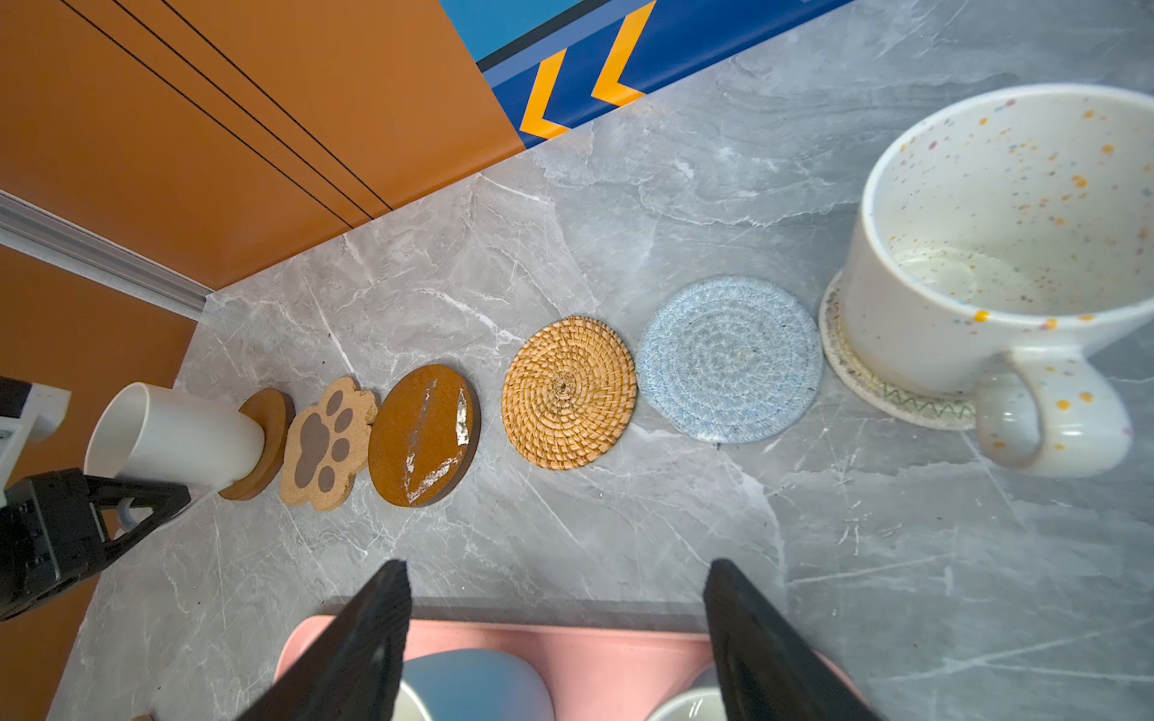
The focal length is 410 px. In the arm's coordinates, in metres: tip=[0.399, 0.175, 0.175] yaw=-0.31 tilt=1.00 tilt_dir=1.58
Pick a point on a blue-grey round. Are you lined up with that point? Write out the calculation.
Blue-grey round: pixel (731, 359)
Spot straight below the gripper: (687, 567)
Error right in the image ≈ 0.043 m
Error up in the image ≈ 0.107 m
Image right, in the arm's axes = (cos(yaw), sin(yaw)) = (cos(-0.31), sin(-0.31)) = (0.952, -0.305)
Image up, in the arm's axes = (-sin(yaw), cos(yaw)) = (0.305, 0.952)
Move = error right × image right + error up × image up = 0.043 × (0.952, -0.305) + 0.107 × (0.305, 0.952) = (0.074, 0.089) m
Goal = tip + move = (0.399, 0.175) + (0.074, 0.089) = (0.473, 0.264) m
Length of the move = √(0.074² + 0.089²) = 0.116 m
Lined up (within 0.02 m)? 0.116 ≥ 0.02, so no
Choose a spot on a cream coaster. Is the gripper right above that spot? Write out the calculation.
Cream coaster: pixel (899, 400)
Spot straight below the gripper: (687, 567)
Error right in the image ≈ 0.118 m
Error up in the image ≈ 0.071 m
Image right, in the arm's axes = (cos(yaw), sin(yaw)) = (cos(-0.31), sin(-0.31)) = (0.952, -0.305)
Image up, in the arm's axes = (-sin(yaw), cos(yaw)) = (0.305, 0.952)
Move = error right × image right + error up × image up = 0.118 × (0.952, -0.305) + 0.071 × (0.305, 0.952) = (0.134, 0.032) m
Goal = tip + move = (0.399, 0.175) + (0.134, 0.032) = (0.533, 0.207) m
Length of the move = √(0.134² + 0.032²) = 0.138 m
Lined up (within 0.02 m)? 0.138 ≥ 0.02, so no
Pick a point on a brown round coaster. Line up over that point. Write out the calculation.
Brown round coaster: pixel (278, 420)
Spot straight below the gripper: (687, 567)
Error right in the image ≈ -0.395 m
Error up in the image ≈ 0.128 m
Image right, in the arm's axes = (cos(yaw), sin(yaw)) = (cos(-0.31), sin(-0.31)) = (0.952, -0.305)
Image up, in the arm's axes = (-sin(yaw), cos(yaw)) = (0.305, 0.952)
Move = error right × image right + error up × image up = -0.395 × (0.952, -0.305) + 0.128 × (0.305, 0.952) = (-0.337, 0.242) m
Goal = tip + move = (0.399, 0.175) + (-0.337, 0.242) = (0.062, 0.417) m
Length of the move = √((-0.337)² + 0.242²) = 0.415 m
Already lined up (within 0.02 m)? 0.415 ≥ 0.02, so no
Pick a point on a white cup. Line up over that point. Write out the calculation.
White cup: pixel (175, 437)
Spot straight below the gripper: (687, 567)
Error right in the image ≈ -0.389 m
Error up in the image ≈ 0.092 m
Image right, in the arm's axes = (cos(yaw), sin(yaw)) = (cos(-0.31), sin(-0.31)) = (0.952, -0.305)
Image up, in the arm's axes = (-sin(yaw), cos(yaw)) = (0.305, 0.952)
Move = error right × image right + error up × image up = -0.389 × (0.952, -0.305) + 0.092 × (0.305, 0.952) = (-0.342, 0.206) m
Goal = tip + move = (0.399, 0.175) + (-0.342, 0.206) = (0.057, 0.381) m
Length of the move = √((-0.342)² + 0.206²) = 0.399 m
Already lined up (within 0.02 m)? 0.399 ≥ 0.02, so no
